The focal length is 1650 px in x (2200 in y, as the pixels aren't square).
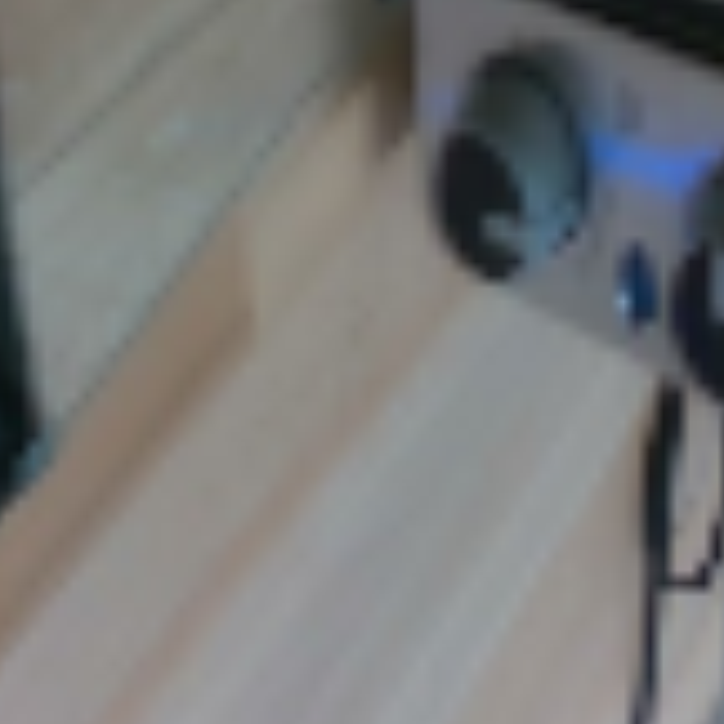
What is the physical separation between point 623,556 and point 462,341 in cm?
18.1

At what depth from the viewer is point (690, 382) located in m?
0.408

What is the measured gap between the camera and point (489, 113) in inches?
16.24

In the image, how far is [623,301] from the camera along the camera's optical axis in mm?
430

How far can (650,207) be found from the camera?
1.357 feet

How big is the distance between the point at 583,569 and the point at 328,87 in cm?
26.8

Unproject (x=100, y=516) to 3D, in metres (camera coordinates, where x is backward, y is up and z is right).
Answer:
(-0.403, -0.028, -0.064)

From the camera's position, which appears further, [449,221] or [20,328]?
[449,221]

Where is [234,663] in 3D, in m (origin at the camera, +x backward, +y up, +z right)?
(-0.470, -0.064, -0.036)

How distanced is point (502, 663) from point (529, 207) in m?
0.239

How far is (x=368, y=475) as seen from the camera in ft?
1.670

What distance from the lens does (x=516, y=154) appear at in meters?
0.409

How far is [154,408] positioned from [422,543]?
0.513 feet

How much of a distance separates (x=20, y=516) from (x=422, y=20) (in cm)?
14.7

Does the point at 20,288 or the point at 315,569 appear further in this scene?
the point at 315,569

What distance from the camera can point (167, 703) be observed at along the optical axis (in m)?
0.447

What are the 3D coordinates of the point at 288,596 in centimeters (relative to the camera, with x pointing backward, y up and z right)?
(-48.6, -5.1, -2.2)

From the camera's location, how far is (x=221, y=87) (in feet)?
1.306

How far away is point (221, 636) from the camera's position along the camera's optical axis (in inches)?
18.15

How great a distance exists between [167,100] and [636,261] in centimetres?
12.3
